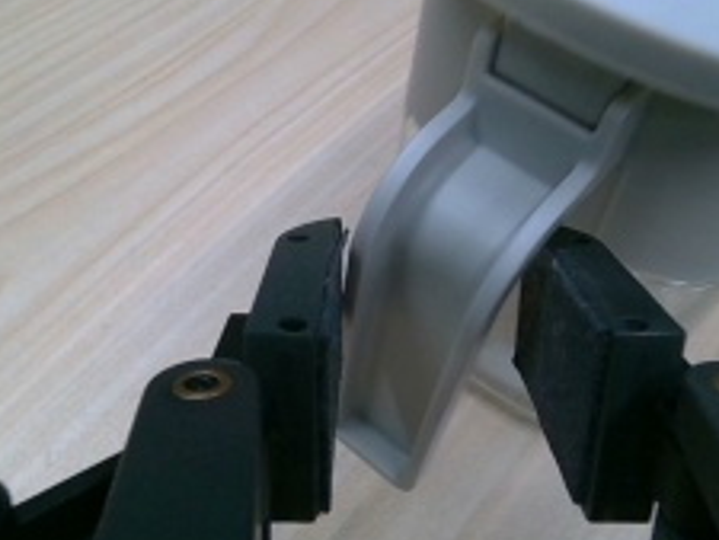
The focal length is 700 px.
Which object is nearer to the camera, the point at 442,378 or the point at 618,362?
the point at 618,362

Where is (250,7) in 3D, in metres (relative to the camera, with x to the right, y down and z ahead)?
(-0.040, -0.096, 0.258)

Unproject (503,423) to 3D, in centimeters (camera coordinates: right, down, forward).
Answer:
(3.6, 3.8, 17.0)

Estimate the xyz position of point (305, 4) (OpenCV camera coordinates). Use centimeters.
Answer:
(-2.0, -9.9, 26.2)

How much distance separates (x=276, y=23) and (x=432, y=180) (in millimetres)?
181

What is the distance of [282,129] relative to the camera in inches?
8.80

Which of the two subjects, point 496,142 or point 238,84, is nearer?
point 496,142

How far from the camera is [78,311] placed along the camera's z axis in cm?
18.2

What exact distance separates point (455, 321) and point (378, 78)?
162mm

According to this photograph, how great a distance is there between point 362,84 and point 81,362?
0.128m

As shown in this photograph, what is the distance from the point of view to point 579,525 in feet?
0.513

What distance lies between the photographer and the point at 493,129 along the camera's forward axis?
0.315ft

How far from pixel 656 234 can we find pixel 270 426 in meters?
0.069

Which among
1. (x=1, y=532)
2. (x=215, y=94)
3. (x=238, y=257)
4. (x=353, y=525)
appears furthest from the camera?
(x=215, y=94)

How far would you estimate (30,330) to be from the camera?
17.8cm

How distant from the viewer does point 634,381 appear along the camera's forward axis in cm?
7.9

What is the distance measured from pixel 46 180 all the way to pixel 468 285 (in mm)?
158

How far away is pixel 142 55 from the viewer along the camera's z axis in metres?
0.241

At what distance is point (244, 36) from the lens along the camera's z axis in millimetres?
249

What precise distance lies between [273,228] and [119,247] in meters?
0.042

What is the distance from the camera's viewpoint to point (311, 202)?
20.7 centimetres

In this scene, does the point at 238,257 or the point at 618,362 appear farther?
the point at 238,257

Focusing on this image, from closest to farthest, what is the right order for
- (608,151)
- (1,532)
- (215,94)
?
(1,532)
(608,151)
(215,94)
